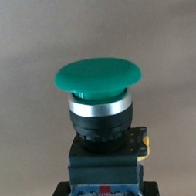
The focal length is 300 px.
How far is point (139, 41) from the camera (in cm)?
20.8
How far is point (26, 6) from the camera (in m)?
0.21
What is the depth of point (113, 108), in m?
0.13
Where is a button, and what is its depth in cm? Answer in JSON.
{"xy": [98, 78], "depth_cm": 13.1}
